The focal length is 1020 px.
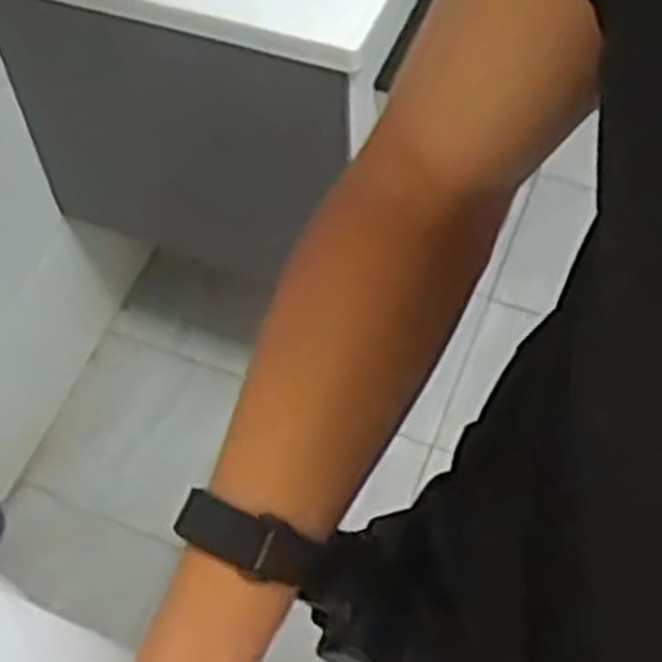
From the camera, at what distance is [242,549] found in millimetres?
438

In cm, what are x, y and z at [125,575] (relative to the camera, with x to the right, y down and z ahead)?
(-32.8, 38.7, 163.1)

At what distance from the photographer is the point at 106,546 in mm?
1642

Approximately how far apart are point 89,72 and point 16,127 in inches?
4.84

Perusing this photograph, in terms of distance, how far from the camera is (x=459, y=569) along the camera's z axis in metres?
0.436

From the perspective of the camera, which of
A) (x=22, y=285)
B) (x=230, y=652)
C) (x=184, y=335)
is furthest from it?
(x=184, y=335)

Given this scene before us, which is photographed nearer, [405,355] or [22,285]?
[405,355]

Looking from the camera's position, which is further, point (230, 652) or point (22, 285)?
point (22, 285)

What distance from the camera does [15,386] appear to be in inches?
64.50

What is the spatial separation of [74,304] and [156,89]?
1.475 feet

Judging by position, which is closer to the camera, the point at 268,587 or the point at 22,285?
the point at 268,587

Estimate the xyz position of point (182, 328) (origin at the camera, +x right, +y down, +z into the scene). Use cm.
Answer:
(-27.0, -0.6, 183.8)

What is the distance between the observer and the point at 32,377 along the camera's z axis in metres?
1.660

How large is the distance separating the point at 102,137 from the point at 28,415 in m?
0.519

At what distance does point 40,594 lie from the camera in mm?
1595

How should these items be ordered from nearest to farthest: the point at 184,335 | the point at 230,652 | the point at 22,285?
the point at 230,652
the point at 22,285
the point at 184,335

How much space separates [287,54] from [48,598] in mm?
968

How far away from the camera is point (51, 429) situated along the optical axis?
171.0 centimetres

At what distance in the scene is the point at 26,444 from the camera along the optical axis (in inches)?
67.16

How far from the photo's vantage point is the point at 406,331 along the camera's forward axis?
1.467ft

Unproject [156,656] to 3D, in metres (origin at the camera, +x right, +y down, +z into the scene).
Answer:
(-0.074, 0.136, 0.432)

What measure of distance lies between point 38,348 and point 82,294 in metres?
0.112

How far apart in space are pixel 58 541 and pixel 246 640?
4.154ft
